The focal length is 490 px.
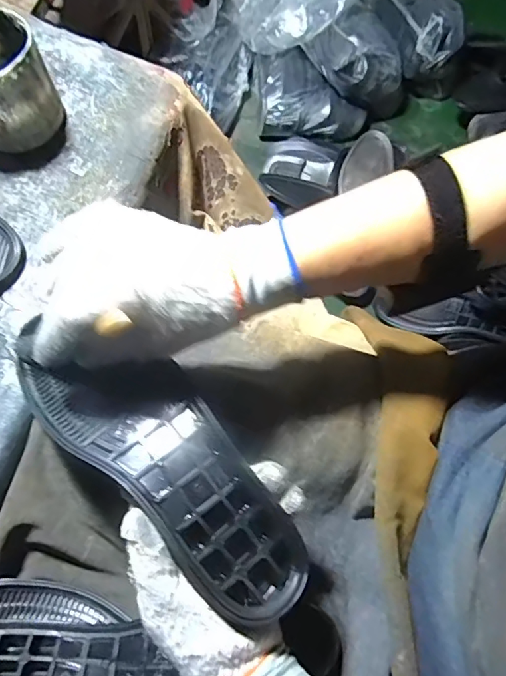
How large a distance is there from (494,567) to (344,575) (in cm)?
16.9

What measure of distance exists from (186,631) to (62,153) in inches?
17.12

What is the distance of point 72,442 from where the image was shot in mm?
343

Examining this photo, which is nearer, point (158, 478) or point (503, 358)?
point (158, 478)

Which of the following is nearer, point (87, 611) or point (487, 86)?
point (87, 611)

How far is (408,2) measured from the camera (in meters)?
1.105

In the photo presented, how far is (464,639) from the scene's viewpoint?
312 millimetres

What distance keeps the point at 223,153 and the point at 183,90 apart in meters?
0.079

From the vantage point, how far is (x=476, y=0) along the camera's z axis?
4.205 ft

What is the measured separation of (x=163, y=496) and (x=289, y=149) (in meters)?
0.939

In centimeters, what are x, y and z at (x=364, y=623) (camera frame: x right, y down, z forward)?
(8.8, 22.6, 38.6)

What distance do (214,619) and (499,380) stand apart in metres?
0.301

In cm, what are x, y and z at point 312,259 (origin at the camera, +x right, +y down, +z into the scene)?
(3.9, -5.1, 32.1)

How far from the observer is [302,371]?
439mm

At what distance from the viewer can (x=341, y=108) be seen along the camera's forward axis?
109.9 centimetres

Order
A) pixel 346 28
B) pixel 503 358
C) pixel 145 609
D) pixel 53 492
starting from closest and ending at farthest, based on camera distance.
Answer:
pixel 145 609
pixel 53 492
pixel 503 358
pixel 346 28

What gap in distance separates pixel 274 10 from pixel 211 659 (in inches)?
48.47

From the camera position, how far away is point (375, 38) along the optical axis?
3.493ft

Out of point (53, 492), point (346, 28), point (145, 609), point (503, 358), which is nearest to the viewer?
point (145, 609)

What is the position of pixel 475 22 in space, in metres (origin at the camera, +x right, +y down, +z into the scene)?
(0.561, -0.799, 1.288)

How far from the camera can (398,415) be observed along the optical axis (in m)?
0.391

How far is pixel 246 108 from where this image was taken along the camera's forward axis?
1210 mm

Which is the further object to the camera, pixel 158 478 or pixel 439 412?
pixel 439 412
